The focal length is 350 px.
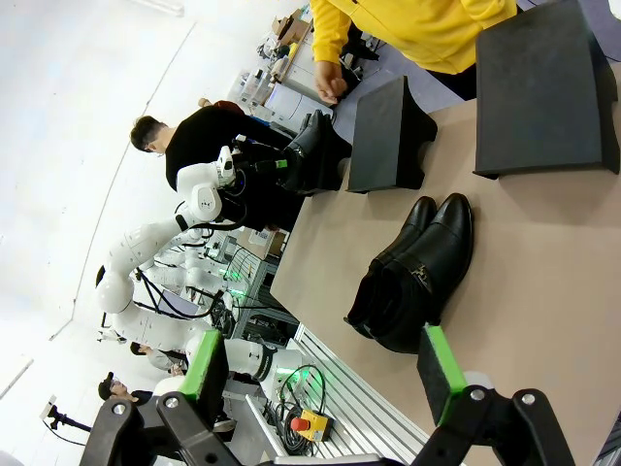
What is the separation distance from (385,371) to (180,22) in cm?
601.1

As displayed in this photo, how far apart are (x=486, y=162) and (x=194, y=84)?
5.627 m

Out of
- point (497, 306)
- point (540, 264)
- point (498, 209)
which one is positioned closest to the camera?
point (540, 264)

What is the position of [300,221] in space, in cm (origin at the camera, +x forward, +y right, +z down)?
(128.2, -4.2, -6.3)

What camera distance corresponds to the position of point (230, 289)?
2466 mm

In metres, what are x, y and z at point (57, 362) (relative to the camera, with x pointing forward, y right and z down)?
(3.571, -3.339, 1.620)

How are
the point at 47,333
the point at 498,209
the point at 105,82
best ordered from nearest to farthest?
1. the point at 498,209
2. the point at 47,333
3. the point at 105,82

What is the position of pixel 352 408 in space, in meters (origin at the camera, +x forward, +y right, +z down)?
(0.835, 0.106, 0.436)

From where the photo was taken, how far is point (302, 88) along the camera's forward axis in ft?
13.795

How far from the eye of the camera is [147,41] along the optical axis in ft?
15.001

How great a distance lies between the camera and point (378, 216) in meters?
0.802

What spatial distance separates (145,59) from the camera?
466.0cm

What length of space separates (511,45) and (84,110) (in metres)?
5.819

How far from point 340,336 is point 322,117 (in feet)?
2.199

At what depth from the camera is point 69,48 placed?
4007mm

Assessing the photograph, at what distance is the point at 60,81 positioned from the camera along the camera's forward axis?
13.435ft

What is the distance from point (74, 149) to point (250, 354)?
5.213 meters

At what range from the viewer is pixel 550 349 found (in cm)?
33.0

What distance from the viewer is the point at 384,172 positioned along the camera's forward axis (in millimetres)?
710

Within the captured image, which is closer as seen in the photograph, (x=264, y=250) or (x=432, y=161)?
(x=432, y=161)

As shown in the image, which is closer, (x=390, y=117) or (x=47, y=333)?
(x=390, y=117)

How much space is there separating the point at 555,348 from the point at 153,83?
19.395 ft
